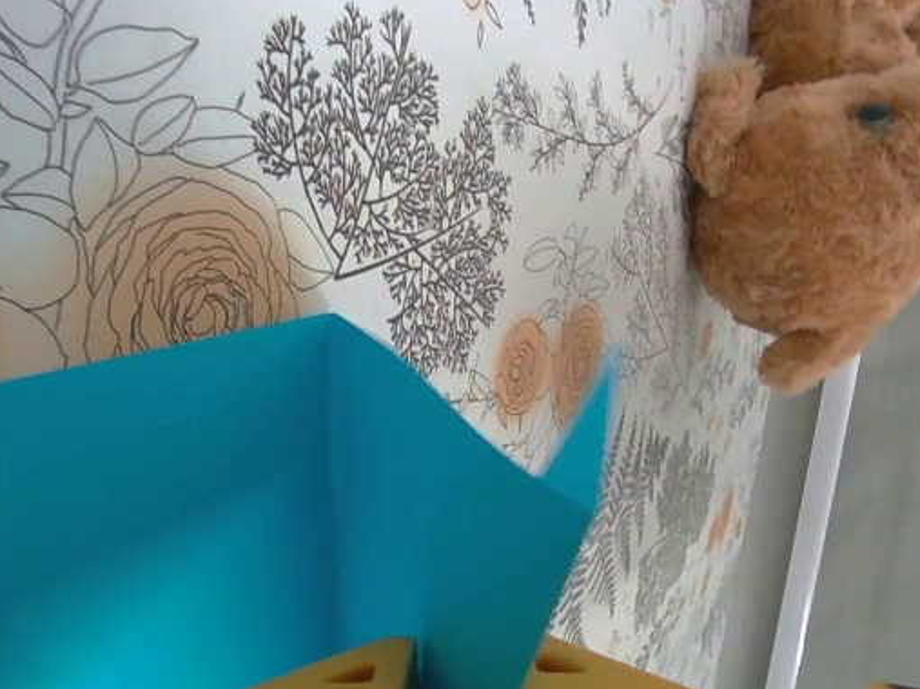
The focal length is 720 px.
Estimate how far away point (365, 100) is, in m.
0.12
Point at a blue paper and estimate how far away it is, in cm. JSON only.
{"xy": [115, 544], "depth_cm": 9.2}
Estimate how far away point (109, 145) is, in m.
0.09
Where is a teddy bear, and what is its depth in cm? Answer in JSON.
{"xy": [830, 182], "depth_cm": 25.9}
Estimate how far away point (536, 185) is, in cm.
18.0
